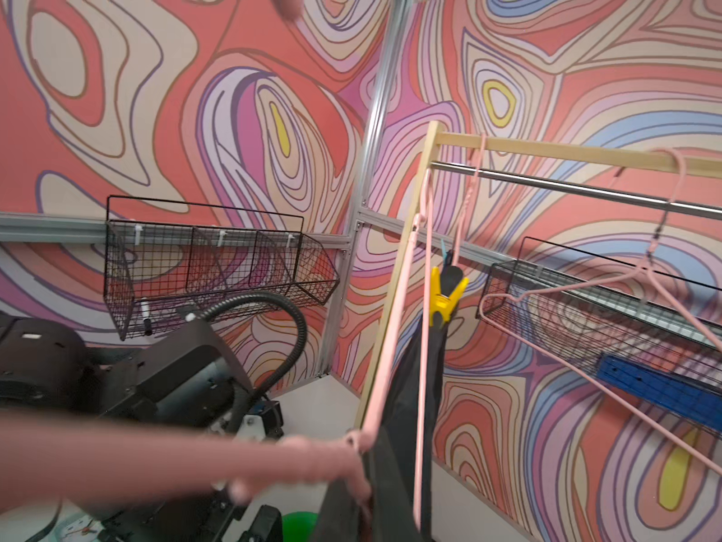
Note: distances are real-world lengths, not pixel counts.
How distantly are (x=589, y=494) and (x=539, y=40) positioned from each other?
2.602 feet

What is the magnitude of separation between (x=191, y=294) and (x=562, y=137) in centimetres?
72.0

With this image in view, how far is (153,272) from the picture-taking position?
1.739ft

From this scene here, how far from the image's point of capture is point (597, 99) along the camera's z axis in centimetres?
51.7

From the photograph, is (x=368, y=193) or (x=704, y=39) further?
(x=368, y=193)

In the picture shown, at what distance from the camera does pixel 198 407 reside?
0.23 metres

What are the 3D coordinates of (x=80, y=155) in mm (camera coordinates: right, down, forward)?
(-387, -150, 429)

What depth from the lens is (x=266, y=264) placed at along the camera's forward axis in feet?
2.23

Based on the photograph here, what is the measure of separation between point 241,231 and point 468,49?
0.60 meters

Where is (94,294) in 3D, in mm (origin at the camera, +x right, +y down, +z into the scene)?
(-421, 34, 490)

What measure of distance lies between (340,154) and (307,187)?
12.1 centimetres

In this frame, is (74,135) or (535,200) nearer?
(74,135)

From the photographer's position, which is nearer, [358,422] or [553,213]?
[358,422]

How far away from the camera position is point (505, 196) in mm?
617

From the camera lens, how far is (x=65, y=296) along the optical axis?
0.47 metres

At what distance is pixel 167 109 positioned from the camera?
1.579ft

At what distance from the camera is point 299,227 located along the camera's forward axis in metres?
0.73

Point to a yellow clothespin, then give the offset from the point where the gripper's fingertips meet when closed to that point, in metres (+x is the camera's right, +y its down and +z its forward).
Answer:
[442,301], offset (0.062, -0.028, 0.145)
